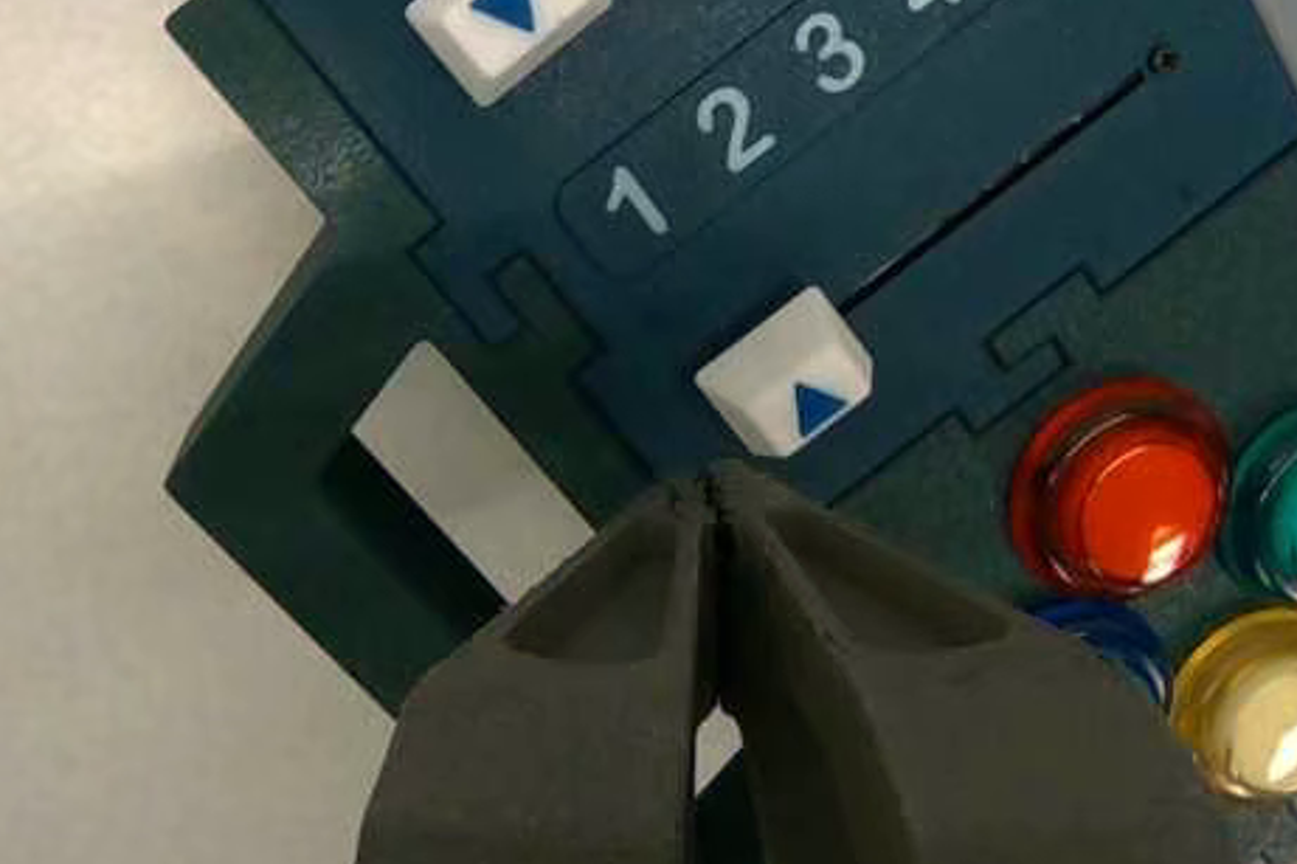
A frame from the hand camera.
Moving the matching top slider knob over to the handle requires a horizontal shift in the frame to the left.
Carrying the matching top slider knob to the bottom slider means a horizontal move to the right in the frame.
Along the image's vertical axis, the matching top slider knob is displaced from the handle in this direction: up.
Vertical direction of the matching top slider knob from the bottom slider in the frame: up
